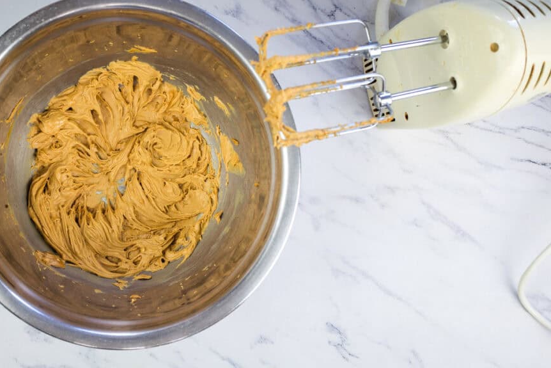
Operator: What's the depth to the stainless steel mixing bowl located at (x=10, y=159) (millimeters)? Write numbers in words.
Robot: five hundred seventy-seven millimetres
